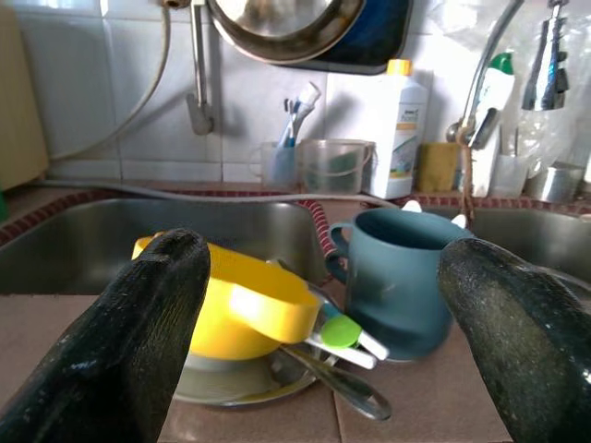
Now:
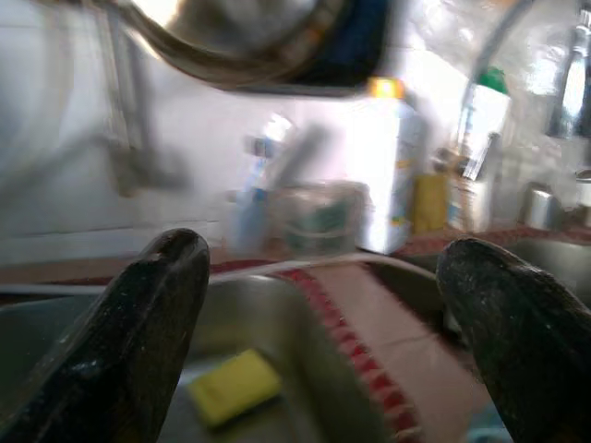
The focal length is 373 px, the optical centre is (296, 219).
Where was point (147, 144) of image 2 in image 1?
[217, 101]
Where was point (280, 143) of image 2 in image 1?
[308, 105]
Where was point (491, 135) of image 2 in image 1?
[489, 109]
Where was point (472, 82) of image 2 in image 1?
[483, 65]
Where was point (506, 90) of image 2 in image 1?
[513, 73]
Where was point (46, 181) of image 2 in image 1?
[152, 122]
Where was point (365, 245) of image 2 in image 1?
[368, 191]
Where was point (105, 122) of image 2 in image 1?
[192, 84]
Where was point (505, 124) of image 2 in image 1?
[509, 102]
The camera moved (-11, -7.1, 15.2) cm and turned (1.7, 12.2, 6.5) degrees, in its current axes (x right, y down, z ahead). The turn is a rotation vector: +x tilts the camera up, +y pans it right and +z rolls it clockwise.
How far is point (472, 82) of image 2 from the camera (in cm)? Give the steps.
Same point in image 1: (483, 65)
Lens distortion: small
Without the rotation = (483, 65) rotated by (-1.7, -12.2, -6.5) degrees = (375, 74)
Disparity in x = 375 − 472 = -97 px
Pixels from centre = 375 − 296 = 79 px
Depth = (focal length × move right − pixels from centre × move ahead) / disparity = (373 × (-11) − 79 × 15.2) / (-97) = (-4103 − 1200.8) / (-97) = -5303.8 / (-97) = 54.7 cm
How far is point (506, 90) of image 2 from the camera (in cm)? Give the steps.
Same point in image 1: (513, 73)
Lens distortion: small
Without the rotation = (513, 73) rotated by (-1.7, -12.2, -6.5) degrees = (401, 81)
Disparity in x = 401 − 506 = -105 px
Pixels from centre = 401 − 296 = 105 px
Depth = (focal length × move right − pixels from centre × move ahead) / disparity = (373 × (-11) − 105 × 15.2) / (-105) = (-4103 − 1596) / (-105) = -5699 / (-105) = 54.3 cm
